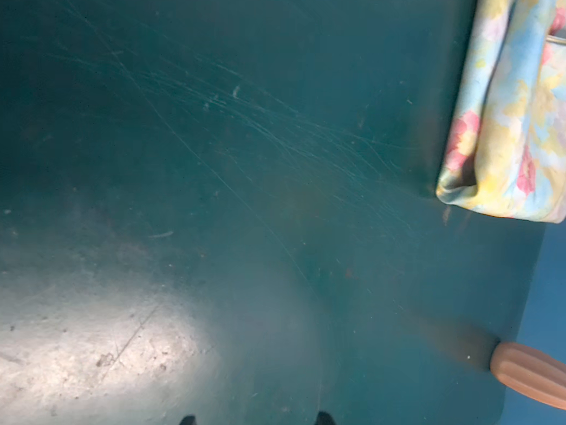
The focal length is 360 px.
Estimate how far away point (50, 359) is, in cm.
14.8
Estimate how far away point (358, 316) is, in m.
0.279
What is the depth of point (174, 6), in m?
0.148
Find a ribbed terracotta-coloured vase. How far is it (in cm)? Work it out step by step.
Pixel: (524, 369)
Edge pixels: (547, 403), (565, 365)
Size in the image = √((565 − 547)² + (403 − 365)²) = 42 px
Physical size ≈ 5.1 cm
Distance = focal length × physical size / size in the image = 360 × 5.1 / 42 = 43.7 cm
